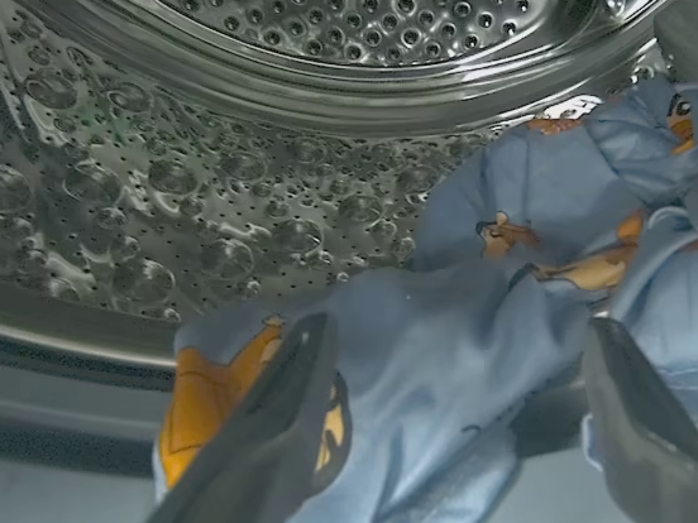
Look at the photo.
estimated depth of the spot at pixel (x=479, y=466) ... 0.136 m
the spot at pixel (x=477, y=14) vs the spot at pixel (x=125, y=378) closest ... The spot at pixel (x=125, y=378)
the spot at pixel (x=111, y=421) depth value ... 0.176 m
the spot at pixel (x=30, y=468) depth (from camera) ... 0.164 m
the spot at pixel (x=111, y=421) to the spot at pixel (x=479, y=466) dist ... 0.099 m
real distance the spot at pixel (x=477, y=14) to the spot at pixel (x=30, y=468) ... 0.311 m
